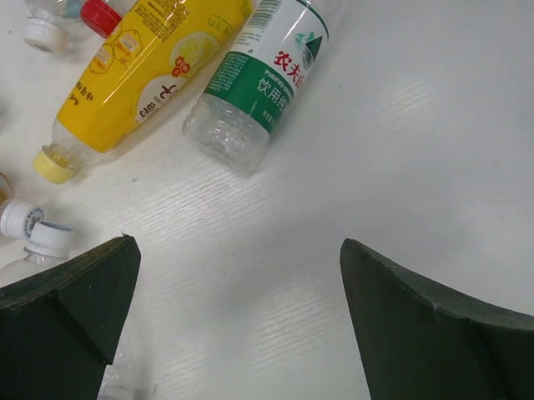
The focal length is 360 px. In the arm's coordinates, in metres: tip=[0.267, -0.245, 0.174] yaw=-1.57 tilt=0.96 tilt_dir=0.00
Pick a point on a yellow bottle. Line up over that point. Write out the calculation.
Yellow bottle: pixel (172, 32)
Where the gripper would land: (248, 236)
Gap right in the image ≈ -0.052 m
Gap up in the image ≈ 0.145 m
Image right, in the arm's axes = (cos(yaw), sin(yaw)) = (cos(-1.57), sin(-1.57)) = (0.001, -1.000)
Image up, in the arm's axes = (-sin(yaw), cos(yaw)) = (1.000, 0.001)
Move = gap right * image right + gap up * image up = -0.052 * (0.001, -1.000) + 0.145 * (1.000, 0.001) = (0.145, 0.052) m
Goal = tip + move = (0.267, -0.245) + (0.145, 0.052) = (0.412, -0.193) m
Distance to move = sqrt(0.145^2 + 0.052^2) = 0.154 m
Lined up before moving (within 0.02 m)? 0.154 >= 0.02, so no
